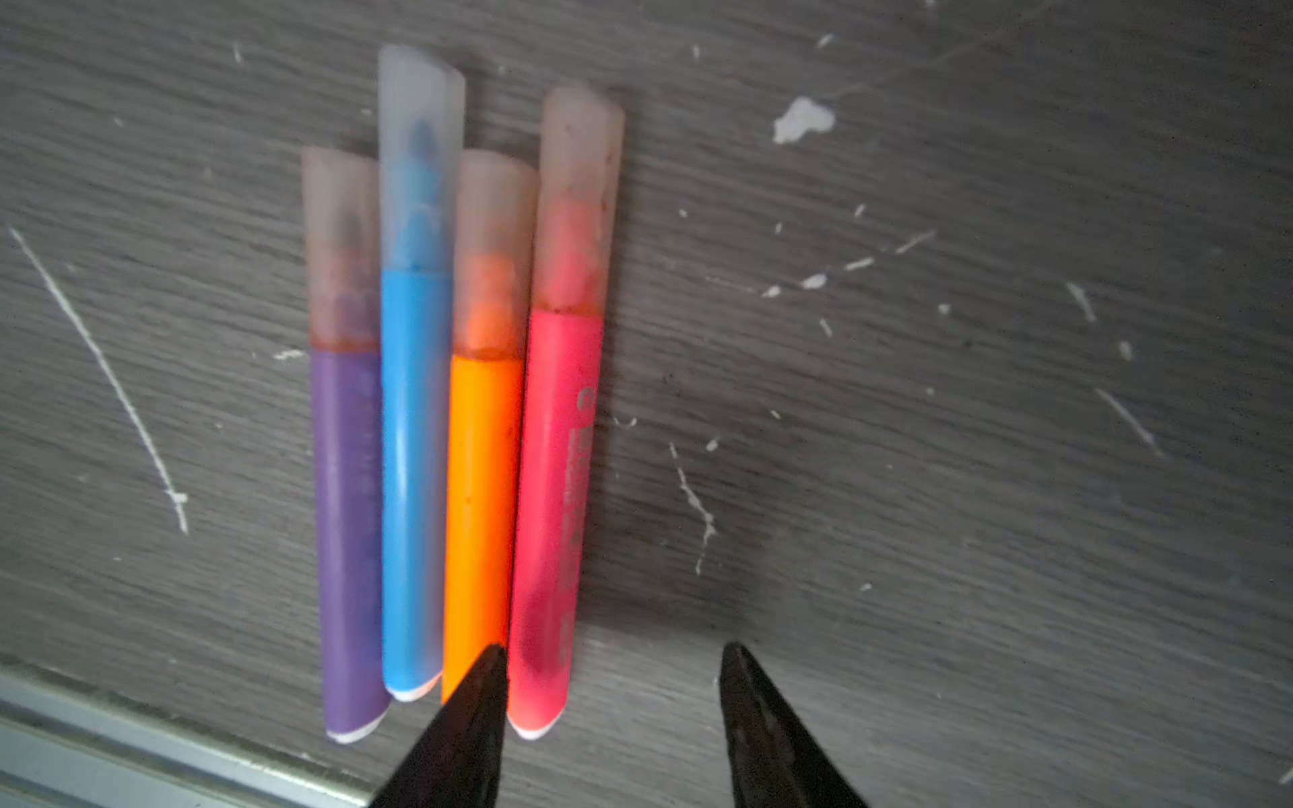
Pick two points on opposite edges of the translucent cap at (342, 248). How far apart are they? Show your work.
Actual span ≈ 1.5 cm
Endpoints: (306, 250), (379, 248)
Apparent span = √((379 - 306)² + (250 - 248)²) = 73 px
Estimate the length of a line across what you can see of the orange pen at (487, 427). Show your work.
Actual span ≈ 1.4 cm
Endpoints: (450, 425), (520, 429)
Apparent span = √((520 - 450)² + (429 - 425)²) = 70 px
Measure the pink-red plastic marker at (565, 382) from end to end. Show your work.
Actual span ≈ 10.6 cm
Endpoints: (542, 734), (585, 89)
Apparent span = √((585 - 542)² + (734 - 89)²) = 646 px
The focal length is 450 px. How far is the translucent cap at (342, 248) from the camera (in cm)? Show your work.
Distance from the camera = focal length × actual span / apparent span = 450 × 1.5 / 73 = 9.2 cm
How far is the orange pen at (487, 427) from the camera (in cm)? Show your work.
Distance from the camera = focal length × actual span / apparent span = 450 × 1.4 / 70 = 9.0 cm
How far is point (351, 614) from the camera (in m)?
0.107
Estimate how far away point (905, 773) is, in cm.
11.6
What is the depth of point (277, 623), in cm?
12.7
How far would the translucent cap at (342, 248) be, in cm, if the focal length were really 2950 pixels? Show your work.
Distance from the camera = focal length × actual span / apparent span = 2950 × 1.5 / 73 = 60.6 cm
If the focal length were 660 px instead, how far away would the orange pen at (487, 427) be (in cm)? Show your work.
Distance from the camera = focal length × actual span / apparent span = 660 × 1.4 / 70 = 13.2 cm
